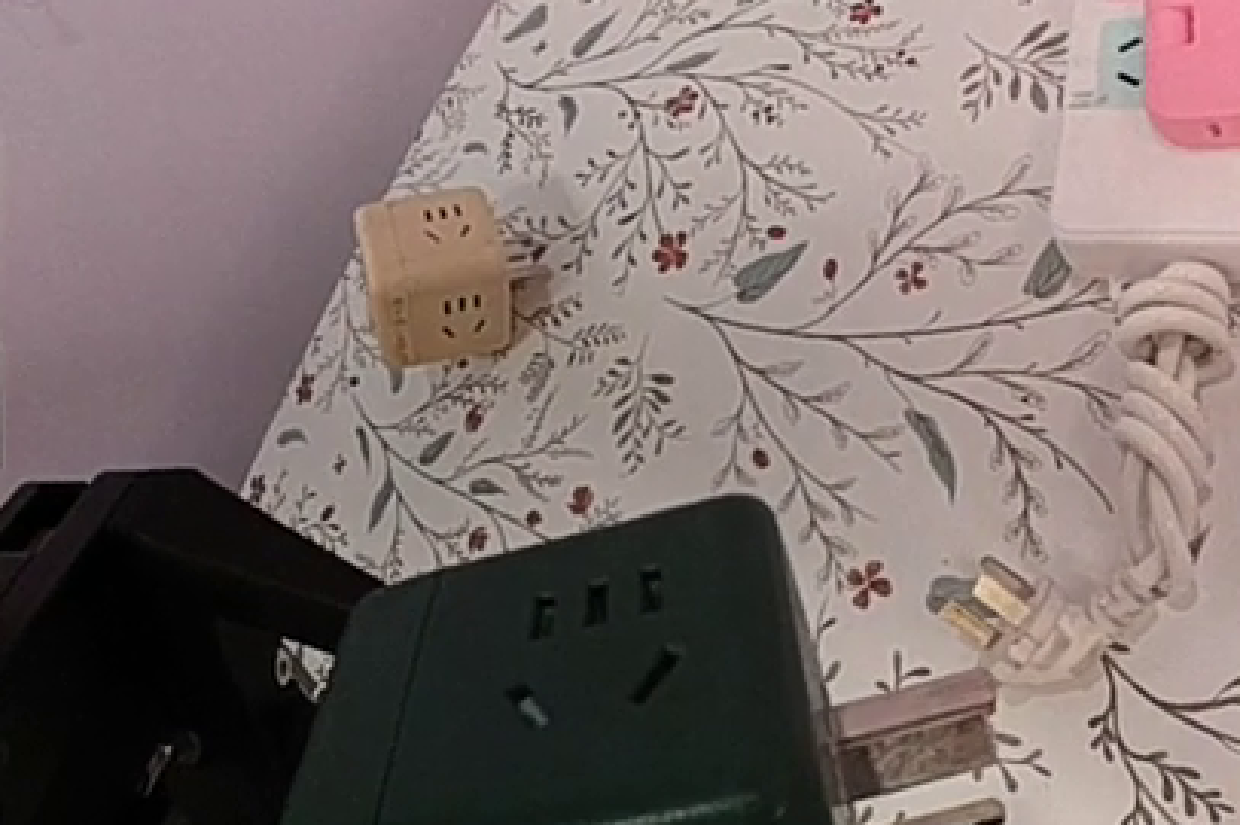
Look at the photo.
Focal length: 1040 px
[request] What does the beige cube seen at (431, 251) measure across?
a. 5.7 centimeters b. 13.7 centimeters c. 8.8 centimeters
[reply] a.
[request] How far is the beige cube seen at (431, 251) from me, looking through this camera?
a. 28.0 centimeters b. 40.7 centimeters c. 19.3 centimeters
[reply] b.
[request] Give the depth of the green adapter seen at (574, 747) relative to the camera.
a. 4.5 centimeters b. 9.8 centimeters c. 0.9 centimeters d. 2.0 centimeters
[reply] b.
